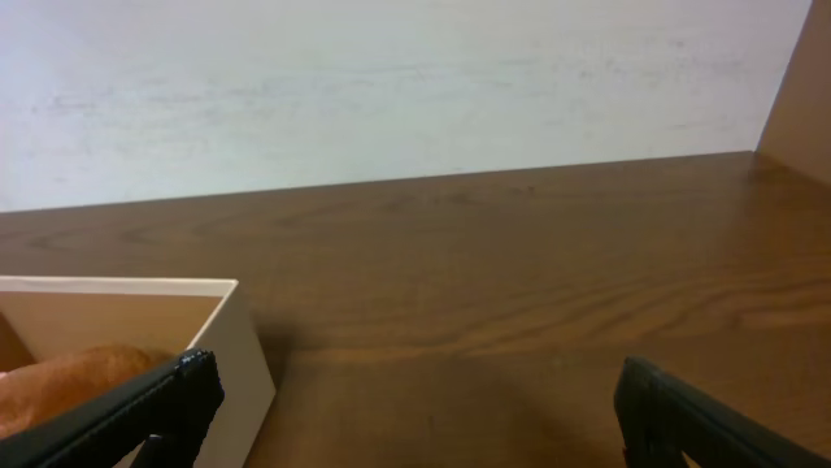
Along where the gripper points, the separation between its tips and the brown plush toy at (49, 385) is 0.086m.
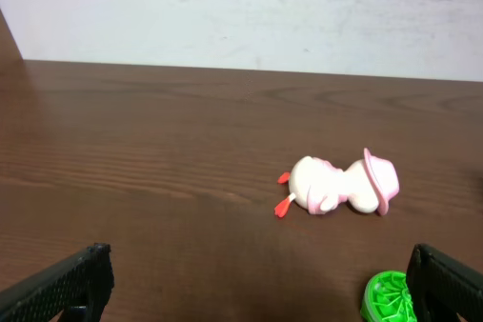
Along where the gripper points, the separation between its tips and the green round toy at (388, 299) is 0.080m.
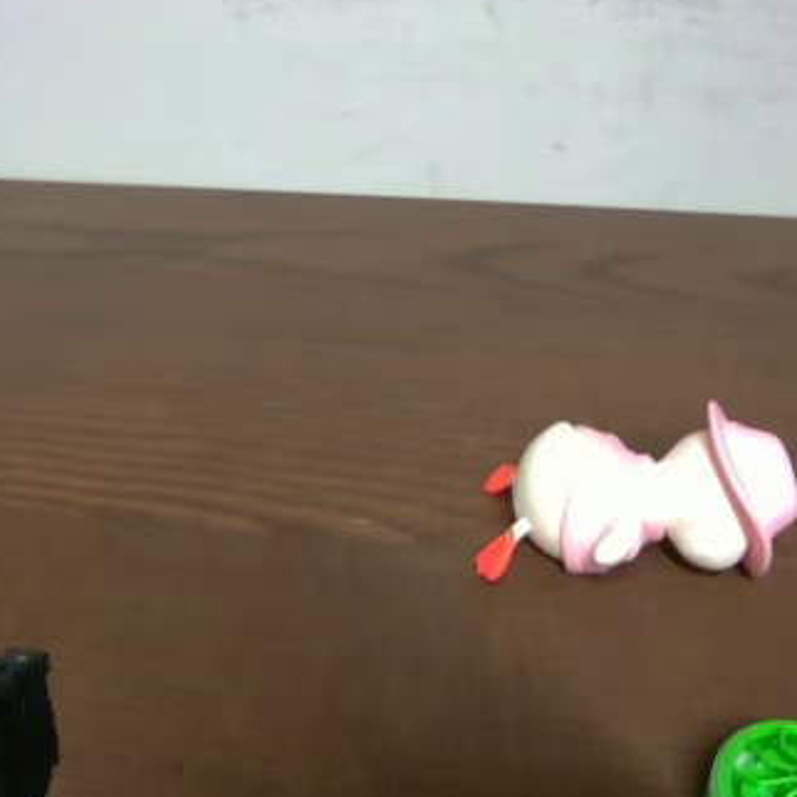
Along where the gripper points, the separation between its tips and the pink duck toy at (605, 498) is 0.183m.
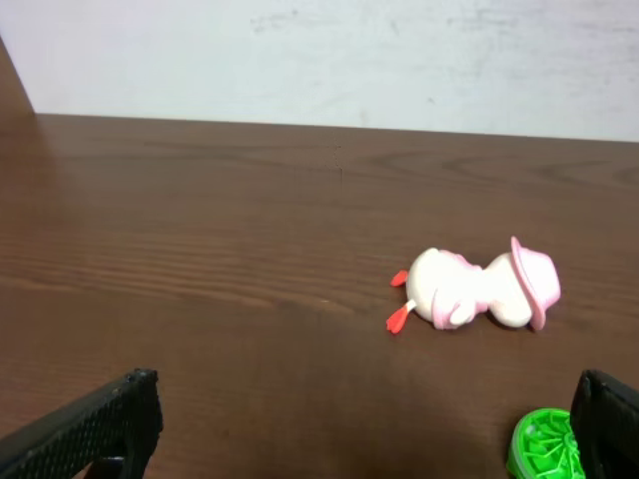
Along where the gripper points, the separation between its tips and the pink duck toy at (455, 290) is 0.181m.
